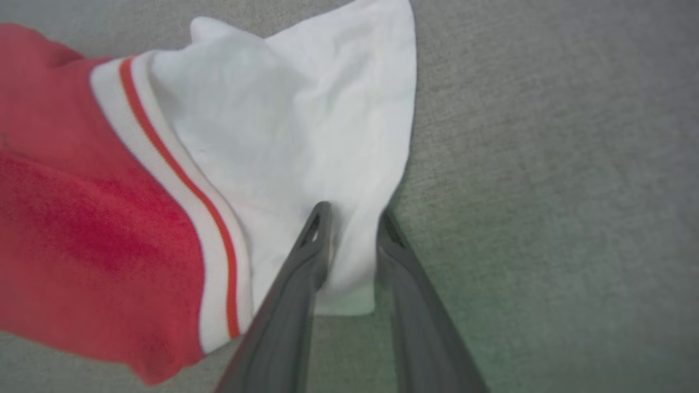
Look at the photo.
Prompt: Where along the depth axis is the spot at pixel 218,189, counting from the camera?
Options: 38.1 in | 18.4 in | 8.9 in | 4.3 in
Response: 4.3 in

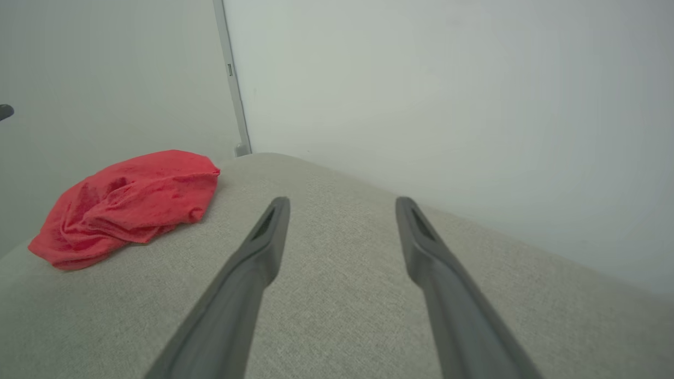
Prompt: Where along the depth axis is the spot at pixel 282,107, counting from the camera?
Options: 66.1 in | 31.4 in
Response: 31.4 in

